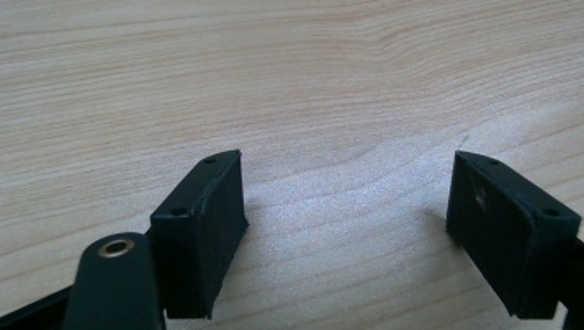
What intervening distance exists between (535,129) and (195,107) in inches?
5.19

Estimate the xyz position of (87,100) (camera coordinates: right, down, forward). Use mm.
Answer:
(-80, -26, 144)

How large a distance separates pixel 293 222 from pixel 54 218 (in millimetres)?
78

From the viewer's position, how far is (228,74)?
5.80 inches

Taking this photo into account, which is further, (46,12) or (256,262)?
(46,12)

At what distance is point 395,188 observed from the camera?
12.2cm

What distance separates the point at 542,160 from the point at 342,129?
0.242ft

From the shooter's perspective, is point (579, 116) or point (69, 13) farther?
point (69, 13)

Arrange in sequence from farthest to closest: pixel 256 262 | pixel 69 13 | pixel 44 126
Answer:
pixel 69 13
pixel 44 126
pixel 256 262

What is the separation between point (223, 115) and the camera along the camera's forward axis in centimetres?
13.8

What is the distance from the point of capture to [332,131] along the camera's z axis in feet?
0.435

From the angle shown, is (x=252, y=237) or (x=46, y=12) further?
(x=46, y=12)

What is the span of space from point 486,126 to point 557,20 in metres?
0.076

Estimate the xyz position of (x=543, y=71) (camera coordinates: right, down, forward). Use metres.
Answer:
(0.106, -0.040, 0.142)

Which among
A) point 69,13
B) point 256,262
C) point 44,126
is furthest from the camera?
point 69,13

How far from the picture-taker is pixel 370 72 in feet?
0.475

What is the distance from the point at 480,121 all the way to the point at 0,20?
21.4cm

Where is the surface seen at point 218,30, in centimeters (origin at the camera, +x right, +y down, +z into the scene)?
(-3.3, -6.0, 15.9)

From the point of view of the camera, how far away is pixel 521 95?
0.137 metres

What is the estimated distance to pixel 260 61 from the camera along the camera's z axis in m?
0.150

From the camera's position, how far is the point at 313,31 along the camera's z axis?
6.17 inches

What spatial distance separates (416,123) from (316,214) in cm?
5.4

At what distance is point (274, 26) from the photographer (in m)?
0.159
